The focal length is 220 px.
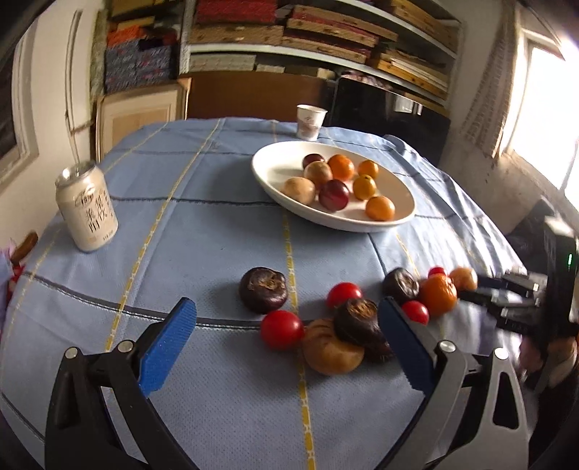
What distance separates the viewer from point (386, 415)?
0.115 m

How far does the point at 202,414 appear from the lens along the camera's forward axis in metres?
0.109

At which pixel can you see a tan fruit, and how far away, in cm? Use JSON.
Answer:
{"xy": [331, 352], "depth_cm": 13.0}

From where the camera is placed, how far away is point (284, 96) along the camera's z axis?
1.131m

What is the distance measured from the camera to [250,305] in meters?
0.172

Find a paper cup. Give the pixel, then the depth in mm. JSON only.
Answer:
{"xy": [310, 122], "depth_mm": 490}

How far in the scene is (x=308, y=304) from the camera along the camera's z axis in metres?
0.193

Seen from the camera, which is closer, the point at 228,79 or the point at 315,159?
the point at 315,159

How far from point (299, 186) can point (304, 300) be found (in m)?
0.138

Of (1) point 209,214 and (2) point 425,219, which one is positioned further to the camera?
(2) point 425,219

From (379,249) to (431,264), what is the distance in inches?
3.38

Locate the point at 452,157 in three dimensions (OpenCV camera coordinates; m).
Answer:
(1.293, -0.634, 1.298)

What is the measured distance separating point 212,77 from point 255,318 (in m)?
1.351

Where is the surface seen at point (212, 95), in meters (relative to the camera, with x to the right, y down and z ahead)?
(-0.428, -0.833, 1.057)

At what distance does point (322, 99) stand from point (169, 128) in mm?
1024

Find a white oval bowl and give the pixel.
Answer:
(264, 173)

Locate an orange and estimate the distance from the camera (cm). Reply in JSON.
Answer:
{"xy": [438, 293], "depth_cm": 18.0}

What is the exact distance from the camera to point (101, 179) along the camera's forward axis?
0.170m

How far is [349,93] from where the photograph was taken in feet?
3.513

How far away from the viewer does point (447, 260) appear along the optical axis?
0.268 m

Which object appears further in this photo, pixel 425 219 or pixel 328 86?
pixel 328 86

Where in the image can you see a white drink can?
[87,208]
